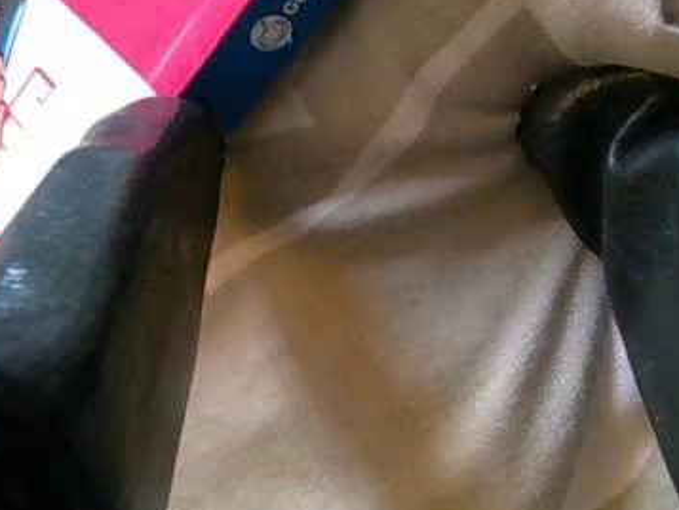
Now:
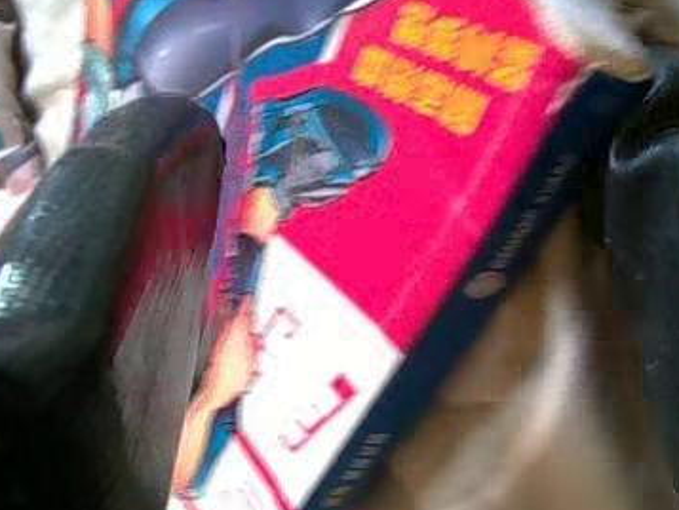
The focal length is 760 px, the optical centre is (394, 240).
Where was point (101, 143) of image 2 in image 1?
on the gripper
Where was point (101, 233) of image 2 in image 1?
on the gripper
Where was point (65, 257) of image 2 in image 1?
on the gripper
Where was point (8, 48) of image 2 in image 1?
out of view
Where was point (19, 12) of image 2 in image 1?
out of view
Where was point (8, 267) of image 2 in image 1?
on the gripper
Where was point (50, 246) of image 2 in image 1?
on the gripper
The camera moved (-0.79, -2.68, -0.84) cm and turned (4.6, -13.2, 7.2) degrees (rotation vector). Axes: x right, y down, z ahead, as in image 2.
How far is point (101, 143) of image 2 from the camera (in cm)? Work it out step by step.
In image 1: it moves with the camera, so can't triangulate
Depth by eye ≈ 7.1 cm
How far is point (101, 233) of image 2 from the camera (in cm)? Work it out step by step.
In image 1: it moves with the camera, so can't triangulate
Depth by eye ≈ 6.0 cm
